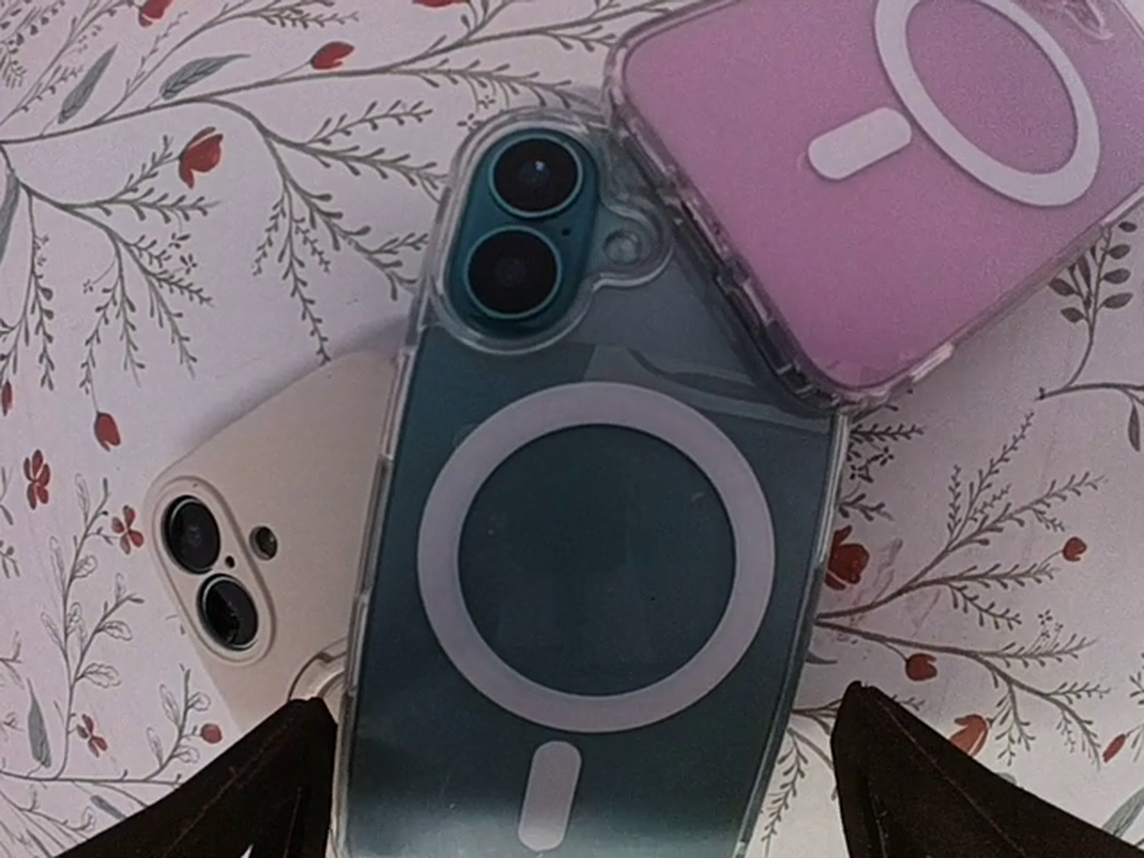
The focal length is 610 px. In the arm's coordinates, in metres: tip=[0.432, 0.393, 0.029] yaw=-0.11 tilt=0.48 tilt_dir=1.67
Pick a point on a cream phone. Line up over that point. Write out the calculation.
Cream phone: pixel (260, 537)
Where the gripper would land: (583, 737)
Gap right in the picture ~ -0.063 m
Gap up in the picture ~ 0.032 m
Picture right, in the arm's axes = (cos(yaw), sin(yaw)) = (cos(-0.11), sin(-0.11)) = (0.994, -0.110)
Picture up, in the arm's axes = (-sin(yaw), cos(yaw)) = (0.110, 0.994)
Move = gap right * picture right + gap up * picture up = -0.063 * (0.994, -0.110) + 0.032 * (0.110, 0.994) = (-0.059, 0.039) m
New position = tip + move = (0.432, 0.393) + (-0.059, 0.039) = (0.373, 0.432) m
Length of the move = sqrt((-0.059)**2 + 0.039**2) = 0.071 m
Already lined up (within 0.02 m)? 0.071 >= 0.02, so no
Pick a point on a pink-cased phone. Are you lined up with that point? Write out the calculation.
Pink-cased phone: pixel (894, 161)
Where the gripper would land: (583, 737)
Gap right in the picture ~ 0.055 m
Gap up in the picture ~ 0.096 m
Picture right, in the arm's axes = (cos(yaw), sin(yaw)) = (cos(-0.11), sin(-0.11)) = (0.994, -0.110)
Picture up, in the arm's axes = (-sin(yaw), cos(yaw)) = (0.110, 0.994)
Move = gap right * picture right + gap up * picture up = 0.055 * (0.994, -0.110) + 0.096 * (0.110, 0.994) = (0.065, 0.089) m
New position = tip + move = (0.432, 0.393) + (0.065, 0.089) = (0.497, 0.482) m
Length of the move = sqrt(0.065**2 + 0.089**2) = 0.110 m
Lined up (within 0.02 m)? 0.110 >= 0.02, so no
